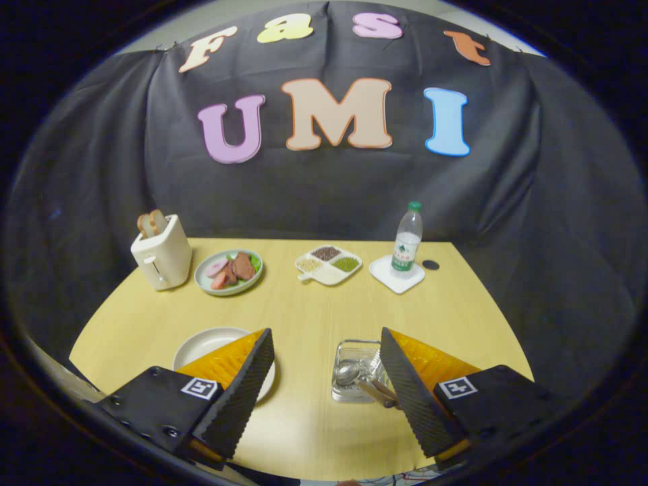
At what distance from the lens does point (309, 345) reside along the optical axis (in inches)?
15.67

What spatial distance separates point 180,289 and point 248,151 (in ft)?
1.92

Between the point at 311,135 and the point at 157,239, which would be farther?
the point at 311,135

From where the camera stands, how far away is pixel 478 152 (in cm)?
59.4

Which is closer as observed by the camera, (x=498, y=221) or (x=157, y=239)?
(x=157, y=239)

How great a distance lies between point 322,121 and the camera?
2.103 feet

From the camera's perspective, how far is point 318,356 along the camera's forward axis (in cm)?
37.3

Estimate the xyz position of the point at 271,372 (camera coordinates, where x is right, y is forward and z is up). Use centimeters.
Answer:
(-9.8, 32.4, -26.5)

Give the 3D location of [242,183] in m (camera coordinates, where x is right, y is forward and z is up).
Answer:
(-0.313, 0.786, 0.262)

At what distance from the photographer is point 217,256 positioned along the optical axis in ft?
2.19

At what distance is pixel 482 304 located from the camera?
17.56 inches

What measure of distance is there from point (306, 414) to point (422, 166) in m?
0.84

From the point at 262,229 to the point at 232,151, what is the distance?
380 millimetres

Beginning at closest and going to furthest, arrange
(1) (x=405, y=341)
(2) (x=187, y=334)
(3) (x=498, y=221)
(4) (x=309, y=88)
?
(1) (x=405, y=341) → (2) (x=187, y=334) → (4) (x=309, y=88) → (3) (x=498, y=221)

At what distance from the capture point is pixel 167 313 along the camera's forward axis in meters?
0.46

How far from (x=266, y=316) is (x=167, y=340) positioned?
0.27 meters

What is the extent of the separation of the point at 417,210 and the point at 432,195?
312 mm

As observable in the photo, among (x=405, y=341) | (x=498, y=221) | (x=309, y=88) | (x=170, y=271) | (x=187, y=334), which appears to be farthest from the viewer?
(x=498, y=221)

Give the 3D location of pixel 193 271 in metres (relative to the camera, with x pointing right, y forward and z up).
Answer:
(-0.429, 0.630, -0.102)

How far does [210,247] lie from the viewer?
786 millimetres

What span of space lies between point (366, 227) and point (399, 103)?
0.54 metres

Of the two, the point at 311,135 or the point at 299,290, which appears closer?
the point at 299,290

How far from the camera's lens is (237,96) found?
60.7 cm
